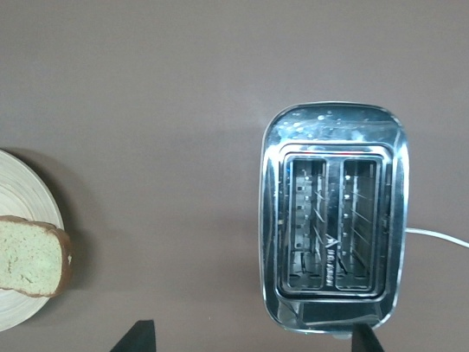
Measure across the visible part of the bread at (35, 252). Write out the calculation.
True size: about 11.8 cm
Opposite edges: (35, 221), (35, 297)
Apparent size = 297 - 221 = 76 px
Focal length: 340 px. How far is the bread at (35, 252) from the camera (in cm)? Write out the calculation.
Distance from the camera = focal length * true size / apparent size = 340 * 11.8 / 76 = 52.8 cm
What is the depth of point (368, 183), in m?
0.378
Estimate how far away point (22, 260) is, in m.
0.520
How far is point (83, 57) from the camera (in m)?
0.511
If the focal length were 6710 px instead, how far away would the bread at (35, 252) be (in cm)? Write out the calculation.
Distance from the camera = focal length * true size / apparent size = 6710 * 11.8 / 76 = 1041.8 cm
